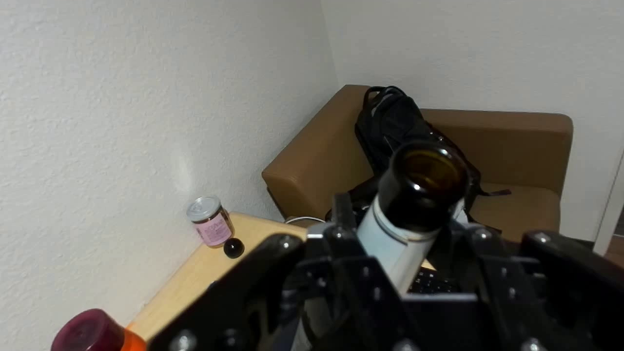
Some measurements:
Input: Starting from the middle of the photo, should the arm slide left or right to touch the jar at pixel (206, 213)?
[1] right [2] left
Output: 2
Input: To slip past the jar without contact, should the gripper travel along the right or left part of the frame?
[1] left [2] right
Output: 2
